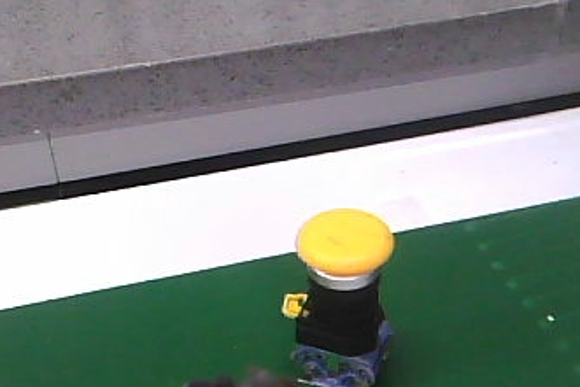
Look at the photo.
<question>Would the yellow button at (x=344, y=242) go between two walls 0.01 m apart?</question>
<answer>No</answer>
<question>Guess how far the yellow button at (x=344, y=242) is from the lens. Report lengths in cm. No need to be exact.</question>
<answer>32 cm</answer>
